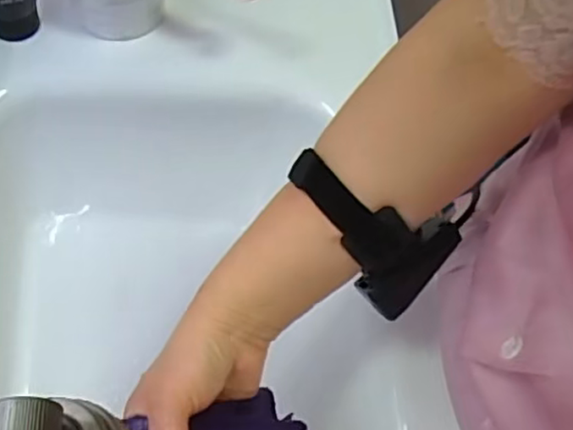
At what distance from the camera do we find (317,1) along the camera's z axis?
0.648m

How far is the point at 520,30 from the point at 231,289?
0.677 ft

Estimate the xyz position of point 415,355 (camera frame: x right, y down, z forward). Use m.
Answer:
(0.094, 0.104, 0.495)

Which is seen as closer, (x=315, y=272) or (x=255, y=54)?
(x=315, y=272)

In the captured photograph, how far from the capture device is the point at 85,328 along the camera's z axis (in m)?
0.627

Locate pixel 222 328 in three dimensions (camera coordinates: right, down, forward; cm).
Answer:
(-4.0, 6.9, 39.2)

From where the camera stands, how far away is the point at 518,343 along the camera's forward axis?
33.6 cm

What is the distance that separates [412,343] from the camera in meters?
0.495

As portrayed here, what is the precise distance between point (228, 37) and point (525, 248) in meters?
0.355

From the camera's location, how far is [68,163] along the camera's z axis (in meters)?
0.581

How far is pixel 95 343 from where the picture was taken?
63.0cm

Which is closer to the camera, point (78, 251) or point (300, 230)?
point (300, 230)

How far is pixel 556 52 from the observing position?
312mm

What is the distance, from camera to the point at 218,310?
39.1cm

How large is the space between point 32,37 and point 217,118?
0.619 feet

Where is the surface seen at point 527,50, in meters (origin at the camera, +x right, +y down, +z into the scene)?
(0.112, -0.078, 0.320)

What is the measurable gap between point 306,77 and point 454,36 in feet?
0.899

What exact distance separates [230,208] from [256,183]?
0.036 m

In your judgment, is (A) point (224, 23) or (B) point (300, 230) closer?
(B) point (300, 230)

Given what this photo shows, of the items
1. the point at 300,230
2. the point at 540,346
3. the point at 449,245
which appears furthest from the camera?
the point at 449,245

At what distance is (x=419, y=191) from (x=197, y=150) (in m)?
0.284

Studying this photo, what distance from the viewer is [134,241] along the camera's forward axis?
0.626 meters

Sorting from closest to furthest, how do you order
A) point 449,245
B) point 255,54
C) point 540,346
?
point 540,346 < point 449,245 < point 255,54
